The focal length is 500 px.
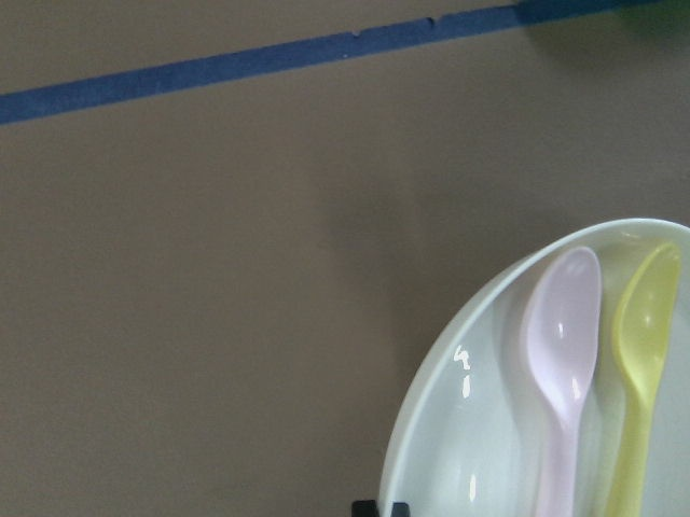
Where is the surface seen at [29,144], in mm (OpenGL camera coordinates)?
(-109, 40, -172)

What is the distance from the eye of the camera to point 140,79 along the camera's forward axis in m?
0.177

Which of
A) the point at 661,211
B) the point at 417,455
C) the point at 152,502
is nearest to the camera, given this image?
the point at 417,455

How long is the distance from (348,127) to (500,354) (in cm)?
10.1

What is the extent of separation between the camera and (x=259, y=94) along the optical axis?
0.186 meters

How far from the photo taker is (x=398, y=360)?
202 millimetres

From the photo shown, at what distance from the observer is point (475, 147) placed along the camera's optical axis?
8.00 inches

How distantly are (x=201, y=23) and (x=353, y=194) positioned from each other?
3.25 inches

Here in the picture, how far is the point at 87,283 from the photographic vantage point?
0.587ft

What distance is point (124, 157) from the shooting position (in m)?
0.178

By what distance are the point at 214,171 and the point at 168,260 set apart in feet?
0.120

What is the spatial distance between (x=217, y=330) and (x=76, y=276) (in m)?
0.053

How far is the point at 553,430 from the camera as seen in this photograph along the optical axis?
182 mm

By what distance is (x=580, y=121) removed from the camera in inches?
8.31

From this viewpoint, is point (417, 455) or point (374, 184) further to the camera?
point (374, 184)

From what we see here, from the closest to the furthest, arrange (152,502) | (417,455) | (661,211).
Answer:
(417,455), (152,502), (661,211)

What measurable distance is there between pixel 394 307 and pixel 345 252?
0.030m

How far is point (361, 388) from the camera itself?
0.200 meters

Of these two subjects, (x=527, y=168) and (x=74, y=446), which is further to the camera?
(x=527, y=168)

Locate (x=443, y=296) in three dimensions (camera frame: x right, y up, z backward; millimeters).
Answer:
(40, -15, -205)

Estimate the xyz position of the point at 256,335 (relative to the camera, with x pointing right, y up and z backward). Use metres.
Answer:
(-0.034, -0.029, -0.192)

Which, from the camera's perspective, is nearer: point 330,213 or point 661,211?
point 330,213

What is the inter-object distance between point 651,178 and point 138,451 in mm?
240
